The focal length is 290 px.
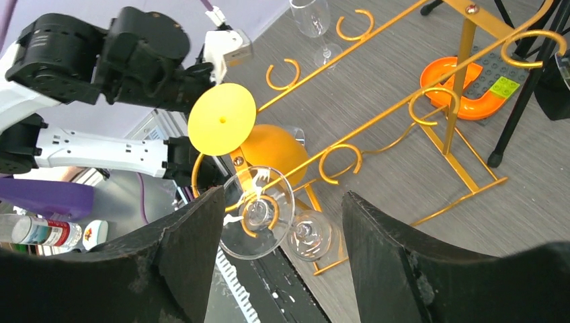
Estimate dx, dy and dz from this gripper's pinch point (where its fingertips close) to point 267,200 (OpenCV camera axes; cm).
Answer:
(-1.2, 1.4, 8.5)

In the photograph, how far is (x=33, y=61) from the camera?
0.28 m

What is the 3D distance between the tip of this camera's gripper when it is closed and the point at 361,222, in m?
0.05

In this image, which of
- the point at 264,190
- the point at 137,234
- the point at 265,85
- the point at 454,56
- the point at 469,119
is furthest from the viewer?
the point at 265,85

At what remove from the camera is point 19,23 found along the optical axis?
54.5cm

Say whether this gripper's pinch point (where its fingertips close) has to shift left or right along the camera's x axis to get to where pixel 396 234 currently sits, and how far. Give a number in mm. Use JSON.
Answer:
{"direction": "right", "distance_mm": 36}

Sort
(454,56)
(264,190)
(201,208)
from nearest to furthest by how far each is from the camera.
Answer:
(201,208) < (264,190) < (454,56)

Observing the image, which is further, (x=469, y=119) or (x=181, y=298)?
(x=469, y=119)

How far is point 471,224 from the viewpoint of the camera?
46.4 cm

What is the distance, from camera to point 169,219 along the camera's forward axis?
10.2 cm

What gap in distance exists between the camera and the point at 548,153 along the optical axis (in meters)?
0.46

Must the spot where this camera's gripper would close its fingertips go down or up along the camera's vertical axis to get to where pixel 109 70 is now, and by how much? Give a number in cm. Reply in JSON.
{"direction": "up", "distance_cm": 11.4}

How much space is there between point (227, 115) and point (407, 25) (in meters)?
0.53

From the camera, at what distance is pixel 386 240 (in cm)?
8.4

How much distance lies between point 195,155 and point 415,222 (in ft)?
1.39

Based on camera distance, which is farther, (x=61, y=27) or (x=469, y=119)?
(x=469, y=119)

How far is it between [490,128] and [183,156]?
0.56m

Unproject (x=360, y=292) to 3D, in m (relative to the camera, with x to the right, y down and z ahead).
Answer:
(0.028, 0.050, 0.111)

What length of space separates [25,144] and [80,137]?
71 mm

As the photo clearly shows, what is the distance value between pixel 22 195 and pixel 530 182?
103.2 centimetres

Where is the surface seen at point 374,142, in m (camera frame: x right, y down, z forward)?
(0.172, -0.038, 0.567)

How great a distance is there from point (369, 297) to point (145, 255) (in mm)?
74

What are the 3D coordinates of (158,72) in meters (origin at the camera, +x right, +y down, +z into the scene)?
(-0.139, -0.098, 0.314)

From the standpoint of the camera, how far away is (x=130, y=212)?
0.75 metres

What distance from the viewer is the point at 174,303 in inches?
3.37

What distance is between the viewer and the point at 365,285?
0.10m

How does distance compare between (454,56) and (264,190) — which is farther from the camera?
(454,56)
